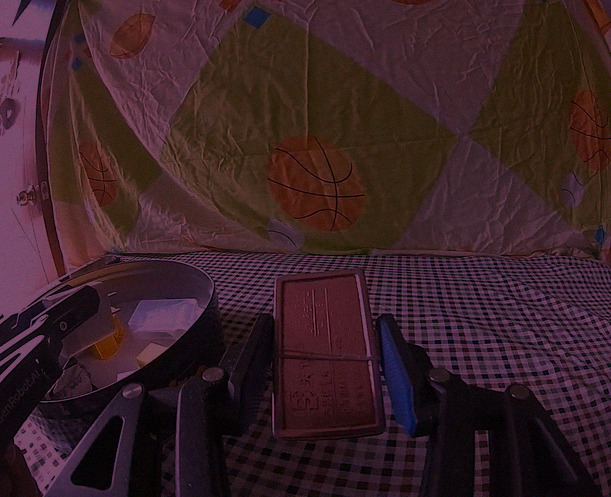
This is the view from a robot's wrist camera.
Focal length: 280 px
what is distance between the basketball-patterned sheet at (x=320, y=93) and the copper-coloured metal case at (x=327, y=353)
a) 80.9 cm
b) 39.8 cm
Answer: b
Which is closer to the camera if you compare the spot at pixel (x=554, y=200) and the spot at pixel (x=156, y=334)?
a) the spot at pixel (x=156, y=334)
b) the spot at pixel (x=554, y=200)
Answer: a
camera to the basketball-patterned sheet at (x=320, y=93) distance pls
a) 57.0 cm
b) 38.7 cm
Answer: b
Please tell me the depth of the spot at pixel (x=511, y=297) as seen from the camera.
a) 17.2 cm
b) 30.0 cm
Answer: b
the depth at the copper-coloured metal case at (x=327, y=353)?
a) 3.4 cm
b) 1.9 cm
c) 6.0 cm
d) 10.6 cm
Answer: d
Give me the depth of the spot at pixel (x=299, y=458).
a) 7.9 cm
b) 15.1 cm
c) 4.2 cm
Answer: b
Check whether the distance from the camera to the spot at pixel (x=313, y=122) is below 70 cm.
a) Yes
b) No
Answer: a
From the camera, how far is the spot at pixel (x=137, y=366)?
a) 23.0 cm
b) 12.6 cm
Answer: a
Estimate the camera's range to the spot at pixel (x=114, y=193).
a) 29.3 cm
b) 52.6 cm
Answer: b
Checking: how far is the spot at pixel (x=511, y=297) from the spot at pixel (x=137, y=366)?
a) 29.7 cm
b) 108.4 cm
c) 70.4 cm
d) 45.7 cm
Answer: d
